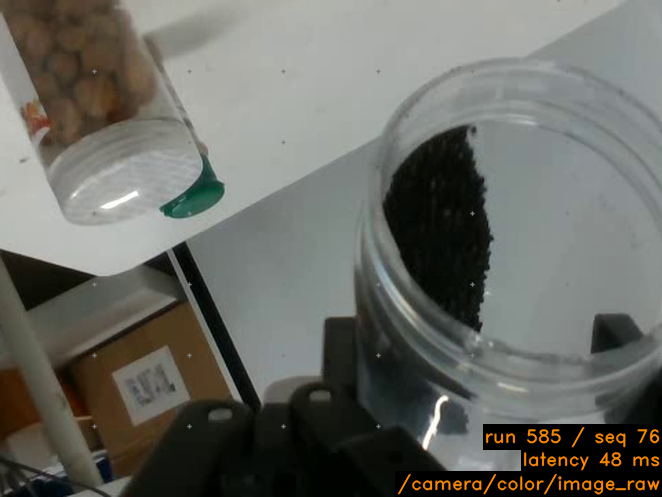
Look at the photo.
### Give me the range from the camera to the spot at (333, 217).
108.7 cm

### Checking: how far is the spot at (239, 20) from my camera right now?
52.0 cm

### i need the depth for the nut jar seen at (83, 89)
35.9 cm

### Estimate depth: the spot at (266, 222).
111.7 cm

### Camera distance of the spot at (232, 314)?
112.4 cm

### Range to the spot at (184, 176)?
38.6 cm

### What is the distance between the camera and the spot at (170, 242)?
83.4 cm

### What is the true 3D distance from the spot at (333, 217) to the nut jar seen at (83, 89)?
73.6 cm

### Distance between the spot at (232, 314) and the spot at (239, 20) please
65.0 cm

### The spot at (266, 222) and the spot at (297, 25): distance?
57.2 cm

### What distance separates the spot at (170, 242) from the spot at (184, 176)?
45.8 cm

